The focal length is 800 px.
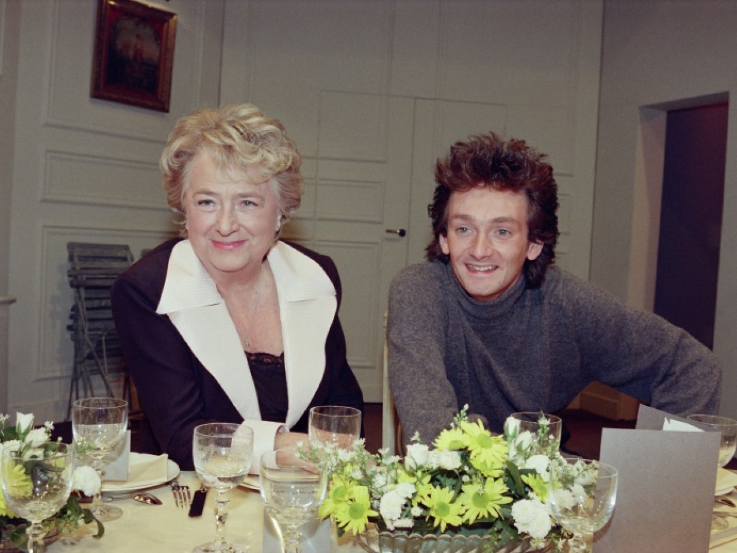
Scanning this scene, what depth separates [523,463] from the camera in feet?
3.56

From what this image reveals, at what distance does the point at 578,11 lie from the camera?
19.1 feet

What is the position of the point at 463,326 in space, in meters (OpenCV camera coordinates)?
(0.24, 0.12, 2.01)

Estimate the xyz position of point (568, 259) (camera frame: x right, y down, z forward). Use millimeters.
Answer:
(1466, -122, 5891)

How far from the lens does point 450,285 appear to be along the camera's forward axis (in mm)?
2025

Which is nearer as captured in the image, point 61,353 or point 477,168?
point 477,168

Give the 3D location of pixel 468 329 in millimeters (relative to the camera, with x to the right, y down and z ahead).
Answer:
(251, 131, 2008)

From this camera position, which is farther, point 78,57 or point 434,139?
point 434,139

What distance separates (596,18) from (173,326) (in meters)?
4.91

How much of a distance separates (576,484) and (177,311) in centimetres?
113

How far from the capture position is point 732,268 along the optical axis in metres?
4.75

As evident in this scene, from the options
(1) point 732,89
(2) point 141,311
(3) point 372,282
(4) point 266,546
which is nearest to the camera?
(4) point 266,546

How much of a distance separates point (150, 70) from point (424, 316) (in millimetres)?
3859

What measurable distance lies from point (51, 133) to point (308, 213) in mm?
1715

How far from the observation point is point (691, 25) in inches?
202

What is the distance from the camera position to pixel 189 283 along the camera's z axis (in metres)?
1.93

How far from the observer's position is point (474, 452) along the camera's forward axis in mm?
1062

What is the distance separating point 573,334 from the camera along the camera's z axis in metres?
2.05

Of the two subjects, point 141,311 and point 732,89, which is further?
point 732,89

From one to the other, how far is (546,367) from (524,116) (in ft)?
13.3

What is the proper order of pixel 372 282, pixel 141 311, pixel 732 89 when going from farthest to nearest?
pixel 372 282
pixel 732 89
pixel 141 311

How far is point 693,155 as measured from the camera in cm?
647

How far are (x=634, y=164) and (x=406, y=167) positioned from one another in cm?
157
